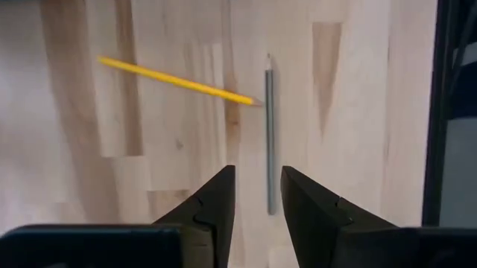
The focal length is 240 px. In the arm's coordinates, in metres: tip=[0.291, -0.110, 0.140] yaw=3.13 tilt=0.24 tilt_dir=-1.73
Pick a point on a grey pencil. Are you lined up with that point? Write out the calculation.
Grey pencil: pixel (269, 134)
Going straight down, the gripper lands at: (245, 137)
Error right in the picture ≈ 0.027 m
Error up in the picture ≈ 0.003 m
Picture right, in the arm's axes = (cos(yaw), sin(yaw)) = (cos(3.13), sin(3.13)) = (-1.000, 0.012)
Picture up, in the arm's axes = (-sin(yaw), cos(yaw)) = (-0.012, -1.000)
Move = error right × picture right + error up × picture up = 0.027 × (-1.000, 0.012) + 0.003 × (-0.012, -1.000) = (-0.027, -0.003) m
Target = tip + move = (0.291, -0.110) + (-0.027, -0.003) = (0.264, -0.113) m
Length of the move = √((-0.027)² + (-0.003)²) = 0.027 m
Lined up (within 0.02 m)? 0.027 ≥ 0.02, so no
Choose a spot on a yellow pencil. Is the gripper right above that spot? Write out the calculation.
Yellow pencil: pixel (179, 80)
Going straight down, the gripper lands at: (245, 137)
Error right in the picture ≈ -0.068 m
Error up in the picture ≈ 0.061 m
Picture right, in the arm's axes = (cos(yaw), sin(yaw)) = (cos(3.13), sin(3.13)) = (-1.000, 0.012)
Picture up, in the arm's axes = (-sin(yaw), cos(yaw)) = (-0.012, -1.000)
Move = error right × picture right + error up × picture up = -0.068 × (-1.000, 0.012) + 0.061 × (-0.012, -1.000) = (0.067, -0.062) m
Target = tip + move = (0.291, -0.110) + (0.067, -0.062) = (0.358, -0.172) m
Length of the move = √(0.067² + (-0.062)²) = 0.091 m
Lined up (within 0.02 m)? 0.091 ≥ 0.02, so no
